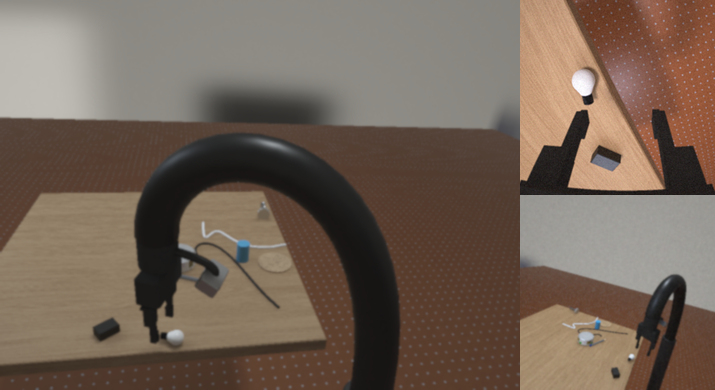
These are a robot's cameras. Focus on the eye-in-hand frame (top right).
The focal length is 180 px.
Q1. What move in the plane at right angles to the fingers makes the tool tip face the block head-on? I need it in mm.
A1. left: 30 mm and down: 122 mm

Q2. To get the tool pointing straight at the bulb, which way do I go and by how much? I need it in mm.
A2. left: 43 mm and up: 4 mm

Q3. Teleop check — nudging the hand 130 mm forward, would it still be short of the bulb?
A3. no

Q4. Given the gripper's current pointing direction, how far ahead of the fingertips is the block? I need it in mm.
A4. 60 mm

